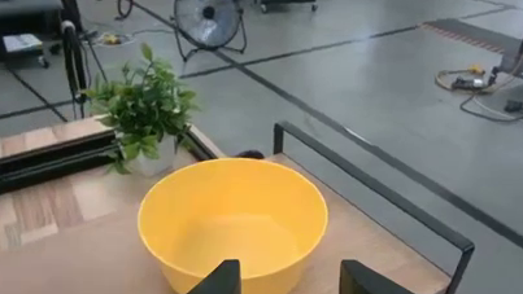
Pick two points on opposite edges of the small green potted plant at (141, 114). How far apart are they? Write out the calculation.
Physical span: about 13.5 cm
Edges: (114, 82), (174, 153)
Span in pixels = sqrt((174 - 114)^2 + (153 - 82)^2) = 93 px
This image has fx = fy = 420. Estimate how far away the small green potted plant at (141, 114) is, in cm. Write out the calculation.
Distance = focal length * physical span / span in pixels = 420 * 13.5 / 93 = 61.0 cm
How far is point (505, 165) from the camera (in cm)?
213.0
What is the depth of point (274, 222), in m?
0.31
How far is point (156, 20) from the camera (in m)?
3.81
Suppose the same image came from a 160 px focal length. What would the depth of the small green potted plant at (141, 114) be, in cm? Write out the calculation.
Distance = focal length * physical span / span in pixels = 160 * 13.5 / 93 = 23.2 cm
